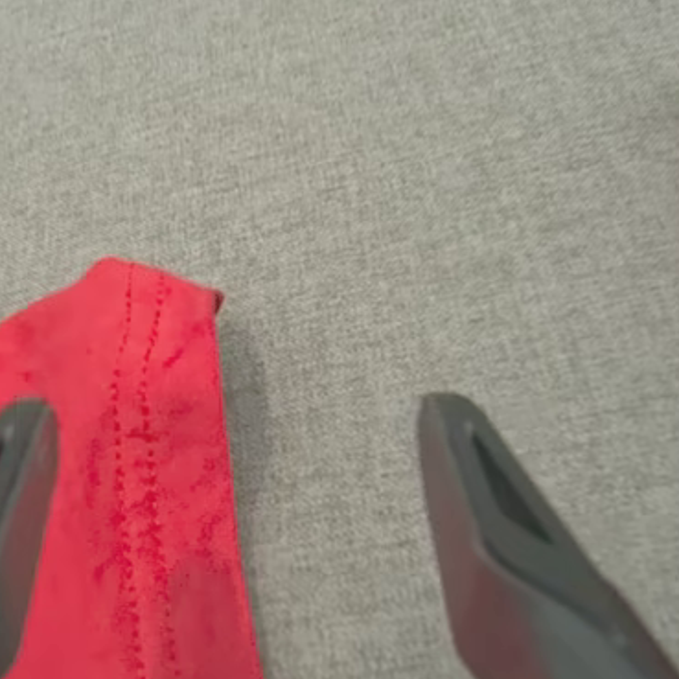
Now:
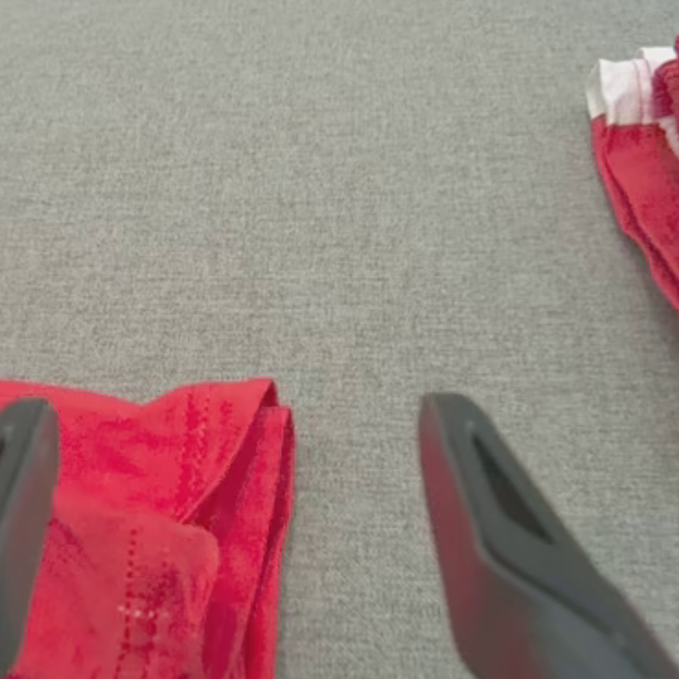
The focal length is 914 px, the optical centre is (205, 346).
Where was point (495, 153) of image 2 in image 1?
[552, 216]
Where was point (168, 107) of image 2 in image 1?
[19, 227]
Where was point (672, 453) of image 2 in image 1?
out of view
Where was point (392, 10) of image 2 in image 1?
out of view
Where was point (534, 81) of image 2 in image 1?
[585, 46]
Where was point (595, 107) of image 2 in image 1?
out of view
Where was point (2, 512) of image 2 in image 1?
on the gripper
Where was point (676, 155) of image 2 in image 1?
out of view
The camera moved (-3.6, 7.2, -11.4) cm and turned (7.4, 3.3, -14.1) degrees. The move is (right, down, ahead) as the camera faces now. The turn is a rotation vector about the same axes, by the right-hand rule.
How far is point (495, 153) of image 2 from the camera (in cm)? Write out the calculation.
Match in image 1: (552, 216)
Lens distortion: small
Without the rotation = (552, 216) rotated by (-7.4, -3.3, 14.1) degrees = (498, 415)
Disparity in y = 415 - 153 = 262 px
Pixels from centre = 415 - 346 = 69 px
Depth = (focal length · move down - pixels from centre · move ahead) / disparity = (914 · 7.2 - 69 · (-11.4)) / 262 = (6580.8 - (-786.6)) / 262 = 7367.4 / 262 = 28.1 cm
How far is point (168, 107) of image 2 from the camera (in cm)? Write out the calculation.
Match in image 1: (19, 227)
Lens distortion: small
Without the rotation = (19, 227) rotated by (-7.4, -3.3, 14.1) degrees = (-13, 296)
Disparity in y = 296 - 107 = 189 px
Pixels from centre = 296 - 346 = -50 px
Depth = (focal length · move down - pixels from centre · move ahead) / disparity = (914 · 7.2 - (-50) · (-11.4)) / 189 = (6580.8 - 570) / 189 = 6010.8 / 189 = 31.8 cm
